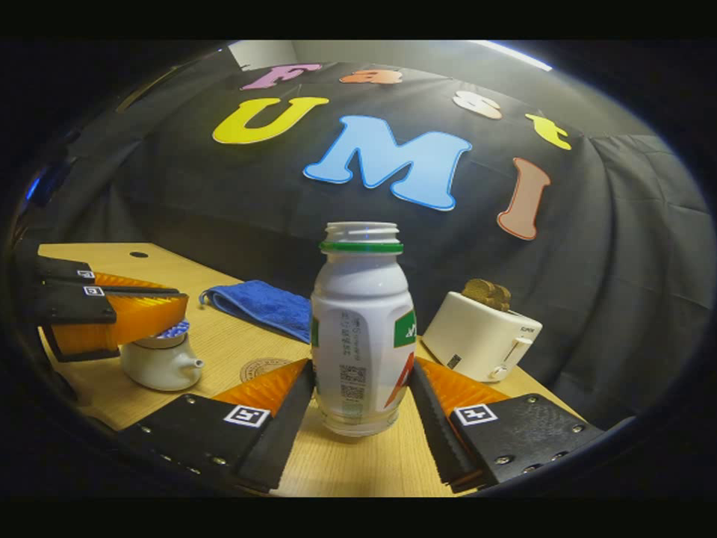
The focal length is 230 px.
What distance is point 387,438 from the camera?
0.547 feet

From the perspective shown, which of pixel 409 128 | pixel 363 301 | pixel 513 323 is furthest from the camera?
pixel 409 128

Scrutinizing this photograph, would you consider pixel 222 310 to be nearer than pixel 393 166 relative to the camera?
Yes

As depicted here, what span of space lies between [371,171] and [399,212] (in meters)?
0.134

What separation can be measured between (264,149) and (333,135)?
19.9 cm

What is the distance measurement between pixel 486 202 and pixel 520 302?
1.080ft

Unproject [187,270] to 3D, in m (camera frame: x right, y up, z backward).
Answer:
(-0.460, 0.007, -0.474)

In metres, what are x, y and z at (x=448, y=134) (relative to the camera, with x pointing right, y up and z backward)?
(0.250, 0.422, -0.458)

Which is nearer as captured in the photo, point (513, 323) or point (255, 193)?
point (513, 323)

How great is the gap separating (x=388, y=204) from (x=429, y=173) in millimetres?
145

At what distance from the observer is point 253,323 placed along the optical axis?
351 mm

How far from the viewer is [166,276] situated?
0.377 metres

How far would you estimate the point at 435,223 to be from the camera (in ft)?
1.657

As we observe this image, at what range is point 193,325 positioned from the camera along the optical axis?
0.260 meters

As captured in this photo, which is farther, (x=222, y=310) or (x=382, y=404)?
(x=222, y=310)

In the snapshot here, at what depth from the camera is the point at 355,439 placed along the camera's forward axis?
0.154 meters

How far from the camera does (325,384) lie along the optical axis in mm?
116

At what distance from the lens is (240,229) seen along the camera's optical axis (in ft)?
1.785

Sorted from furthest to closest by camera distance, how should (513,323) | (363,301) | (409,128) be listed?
(409,128)
(513,323)
(363,301)

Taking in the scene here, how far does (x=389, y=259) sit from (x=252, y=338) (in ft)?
0.945

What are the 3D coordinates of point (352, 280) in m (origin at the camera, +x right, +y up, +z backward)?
(-0.003, -0.006, -0.105)

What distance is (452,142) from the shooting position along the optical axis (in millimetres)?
463

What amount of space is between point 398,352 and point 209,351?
246 millimetres
